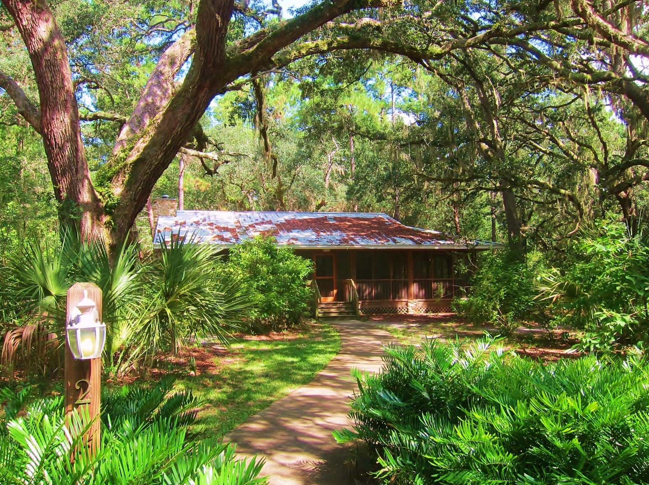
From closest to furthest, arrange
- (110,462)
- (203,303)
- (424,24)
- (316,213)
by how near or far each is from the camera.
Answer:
(110,462) < (203,303) < (424,24) < (316,213)

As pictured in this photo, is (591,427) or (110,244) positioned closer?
(591,427)

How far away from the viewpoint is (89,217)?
7783 millimetres

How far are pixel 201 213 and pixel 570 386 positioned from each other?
19.1 m

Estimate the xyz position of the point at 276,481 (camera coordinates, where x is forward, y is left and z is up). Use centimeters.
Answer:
(418, 41, -207)

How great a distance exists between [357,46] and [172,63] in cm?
360

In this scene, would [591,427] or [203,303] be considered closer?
[591,427]

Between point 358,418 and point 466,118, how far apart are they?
498 inches

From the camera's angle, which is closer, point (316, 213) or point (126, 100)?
point (126, 100)

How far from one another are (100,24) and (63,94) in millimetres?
8772

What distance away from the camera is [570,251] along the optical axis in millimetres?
12524

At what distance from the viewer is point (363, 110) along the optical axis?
38326 millimetres

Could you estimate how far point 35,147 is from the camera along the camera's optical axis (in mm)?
23343

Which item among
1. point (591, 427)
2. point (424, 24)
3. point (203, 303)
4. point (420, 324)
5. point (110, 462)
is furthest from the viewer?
point (420, 324)

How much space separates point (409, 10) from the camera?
12164 mm

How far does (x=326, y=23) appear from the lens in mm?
9882

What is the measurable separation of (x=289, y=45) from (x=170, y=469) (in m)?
9.41

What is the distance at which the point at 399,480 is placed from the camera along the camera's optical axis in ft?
11.0

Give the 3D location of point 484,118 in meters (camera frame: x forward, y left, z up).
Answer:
(16.57, -5.44, 4.23)

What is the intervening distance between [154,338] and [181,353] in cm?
323

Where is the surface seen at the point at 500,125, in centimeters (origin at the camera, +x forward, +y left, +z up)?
(1810, -655, 434)

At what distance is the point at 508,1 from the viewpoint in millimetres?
13278

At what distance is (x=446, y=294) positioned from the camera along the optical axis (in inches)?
830
